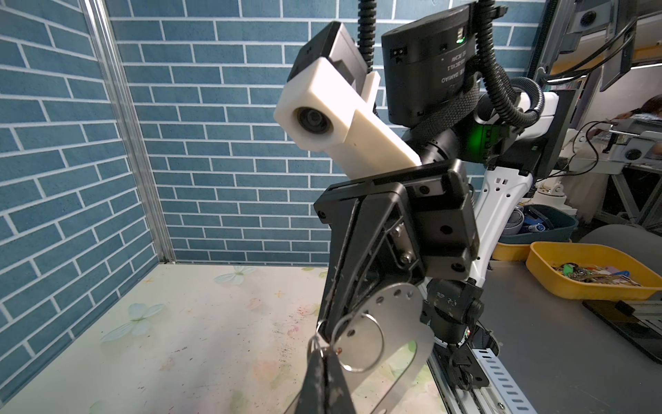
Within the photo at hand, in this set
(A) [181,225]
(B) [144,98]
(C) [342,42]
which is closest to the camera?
(C) [342,42]

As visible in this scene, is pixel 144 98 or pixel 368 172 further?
pixel 144 98

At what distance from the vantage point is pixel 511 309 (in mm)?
566

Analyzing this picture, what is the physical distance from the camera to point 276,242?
76.4 cm

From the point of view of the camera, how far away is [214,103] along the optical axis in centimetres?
60.1

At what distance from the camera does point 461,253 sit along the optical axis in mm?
136

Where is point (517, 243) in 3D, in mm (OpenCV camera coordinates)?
(599, 49, 710)

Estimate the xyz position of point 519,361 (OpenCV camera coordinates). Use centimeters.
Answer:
(38.5, 24.3, 44.9)

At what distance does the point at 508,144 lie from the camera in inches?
7.83

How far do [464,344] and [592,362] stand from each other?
0.827 feet

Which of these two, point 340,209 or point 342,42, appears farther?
point 340,209

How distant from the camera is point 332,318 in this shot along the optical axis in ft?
0.393

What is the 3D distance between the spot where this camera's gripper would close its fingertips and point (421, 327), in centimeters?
6.4

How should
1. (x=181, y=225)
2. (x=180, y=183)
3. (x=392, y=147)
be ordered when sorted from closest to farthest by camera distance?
1. (x=392, y=147)
2. (x=180, y=183)
3. (x=181, y=225)

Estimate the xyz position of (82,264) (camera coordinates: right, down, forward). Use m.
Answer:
(-0.535, 0.077, 0.518)

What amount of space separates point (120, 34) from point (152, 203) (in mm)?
390

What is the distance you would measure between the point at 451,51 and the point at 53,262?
711mm

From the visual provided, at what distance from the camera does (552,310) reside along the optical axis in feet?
1.858

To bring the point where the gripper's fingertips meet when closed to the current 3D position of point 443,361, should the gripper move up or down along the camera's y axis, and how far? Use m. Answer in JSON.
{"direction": "down", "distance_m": 0.184}

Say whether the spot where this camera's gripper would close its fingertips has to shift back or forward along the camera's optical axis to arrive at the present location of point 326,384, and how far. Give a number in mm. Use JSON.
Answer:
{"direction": "back", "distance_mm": 20}

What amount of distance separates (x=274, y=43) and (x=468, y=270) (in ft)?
2.038

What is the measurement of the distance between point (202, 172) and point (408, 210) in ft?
2.248

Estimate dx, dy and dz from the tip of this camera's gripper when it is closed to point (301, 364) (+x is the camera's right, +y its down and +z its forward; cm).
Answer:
(-3.7, 19.2, 34.4)

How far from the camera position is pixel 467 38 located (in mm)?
146

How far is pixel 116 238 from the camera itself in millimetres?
603

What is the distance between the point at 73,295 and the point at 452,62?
750mm
